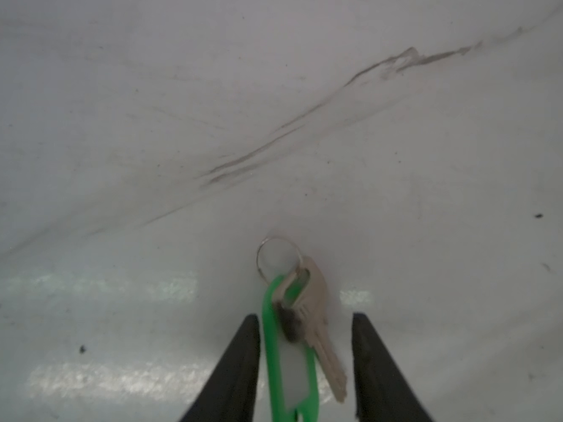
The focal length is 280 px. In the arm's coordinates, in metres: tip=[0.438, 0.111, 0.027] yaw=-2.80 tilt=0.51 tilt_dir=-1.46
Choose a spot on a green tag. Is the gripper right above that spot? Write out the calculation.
Green tag: pixel (307, 409)
Going straight down, the gripper lands at: (299, 328)
Error right in the picture ~ 0.004 m
Error up in the picture ~ -0.029 m
Picture right, in the arm's axes = (cos(yaw), sin(yaw)) = (cos(-2.80), sin(-2.80)) = (-0.942, -0.335)
Picture up, in the arm's axes = (-sin(yaw), cos(yaw)) = (0.335, -0.942)
Move = error right * picture right + error up * picture up = 0.004 * (-0.942, -0.335) + (-0.029) * (0.335, -0.942) = (-0.013, 0.026) m
Goal = tip + move = (0.438, 0.111) + (-0.013, 0.026) = (0.425, 0.137) m
Distance to move = sqrt((-0.013)**2 + 0.026**2) = 0.029 m
Lined up (within 0.02 m)? 0.029 >= 0.02, so no
